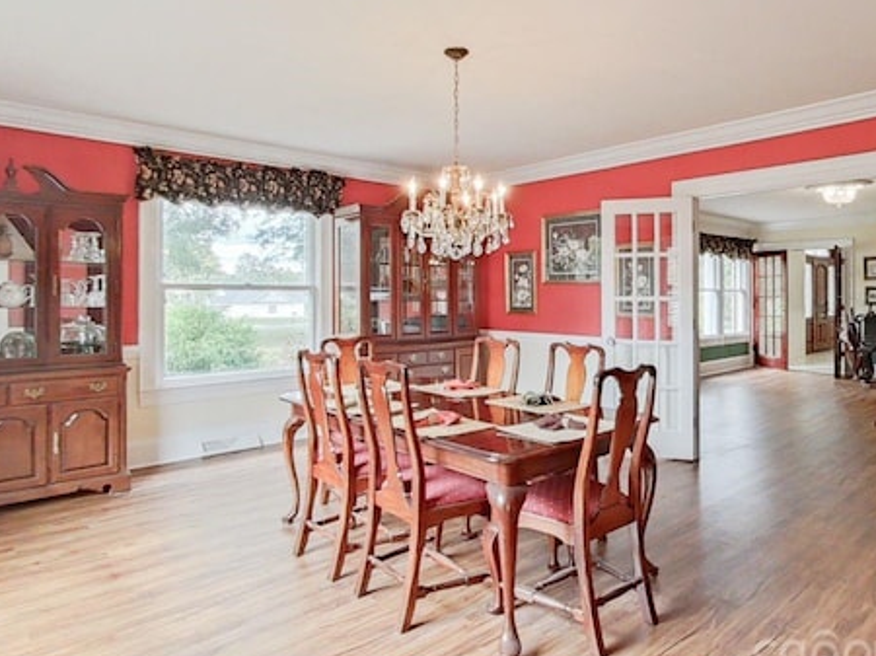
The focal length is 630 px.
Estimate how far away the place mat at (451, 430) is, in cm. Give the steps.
Opposite edges: (418, 436), (492, 423)
Real span ≈ 33.8 cm
Span in pixels = √((492 − 418)² + (436 − 423)²) = 75 px
Distance = focal length × real span / span in pixels = 630 × 33.8 / 75 = 283.9 cm
